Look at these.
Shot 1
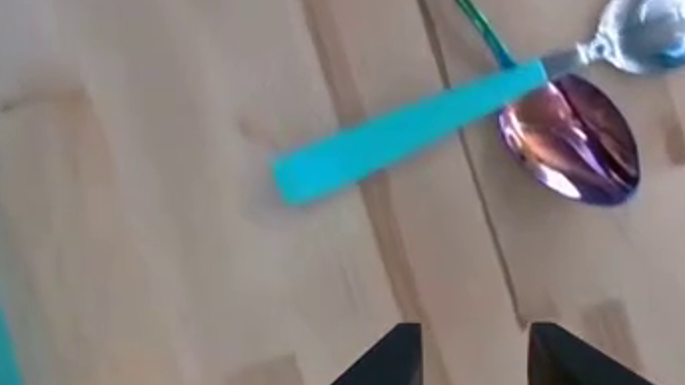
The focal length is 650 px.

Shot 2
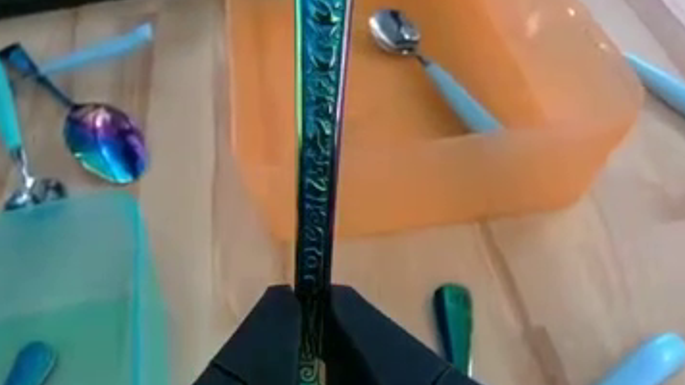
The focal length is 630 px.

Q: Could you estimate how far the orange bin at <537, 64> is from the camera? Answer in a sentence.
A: I'd estimate 16 inches.
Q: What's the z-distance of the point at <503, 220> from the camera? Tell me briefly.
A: Around 13 inches.
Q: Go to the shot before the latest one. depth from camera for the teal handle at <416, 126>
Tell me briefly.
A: 10 inches, roughly.
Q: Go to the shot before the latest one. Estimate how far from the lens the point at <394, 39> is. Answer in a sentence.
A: It's roughly 10 inches from the lens.
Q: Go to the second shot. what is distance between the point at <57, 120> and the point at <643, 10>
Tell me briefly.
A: Straight line: 16 inches.
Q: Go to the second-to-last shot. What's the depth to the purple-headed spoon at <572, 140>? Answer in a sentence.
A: It's roughly 10 inches from the lens.
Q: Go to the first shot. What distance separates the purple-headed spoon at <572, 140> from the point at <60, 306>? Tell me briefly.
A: 8 inches
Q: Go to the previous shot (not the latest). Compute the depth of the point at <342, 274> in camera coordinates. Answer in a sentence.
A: The point at <342, 274> sits about 10 inches away.
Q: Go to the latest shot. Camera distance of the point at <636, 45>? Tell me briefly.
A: Close to 17 inches.
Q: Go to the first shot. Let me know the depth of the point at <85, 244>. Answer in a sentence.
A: I'd estimate 10 inches.
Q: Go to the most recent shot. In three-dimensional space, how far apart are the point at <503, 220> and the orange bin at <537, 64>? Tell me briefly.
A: Close to 5 inches.
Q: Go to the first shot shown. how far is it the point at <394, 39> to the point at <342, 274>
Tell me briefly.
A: Close to 4 inches.
